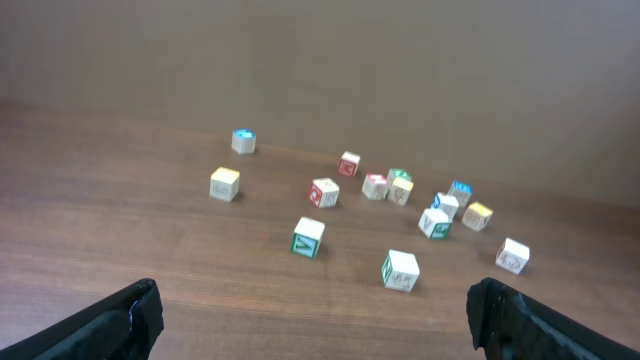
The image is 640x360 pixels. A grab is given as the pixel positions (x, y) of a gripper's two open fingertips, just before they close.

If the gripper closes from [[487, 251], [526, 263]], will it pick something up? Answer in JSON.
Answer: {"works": true}

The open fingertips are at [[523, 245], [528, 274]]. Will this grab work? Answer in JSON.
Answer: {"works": false, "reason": "slips"}

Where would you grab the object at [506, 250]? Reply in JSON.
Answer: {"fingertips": [[487, 251], [528, 270]]}

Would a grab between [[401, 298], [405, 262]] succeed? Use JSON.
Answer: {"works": true}

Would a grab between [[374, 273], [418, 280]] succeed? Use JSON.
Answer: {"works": true}

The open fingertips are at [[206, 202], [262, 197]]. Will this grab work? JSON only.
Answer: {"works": false, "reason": "slips"}

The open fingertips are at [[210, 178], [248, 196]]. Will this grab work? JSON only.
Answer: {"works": true}

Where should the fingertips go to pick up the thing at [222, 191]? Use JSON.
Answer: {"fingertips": [[205, 185], [243, 195]]}

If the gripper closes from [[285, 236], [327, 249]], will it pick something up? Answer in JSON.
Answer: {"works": true}

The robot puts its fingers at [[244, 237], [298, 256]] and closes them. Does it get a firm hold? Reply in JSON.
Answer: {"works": false, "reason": "slips"}

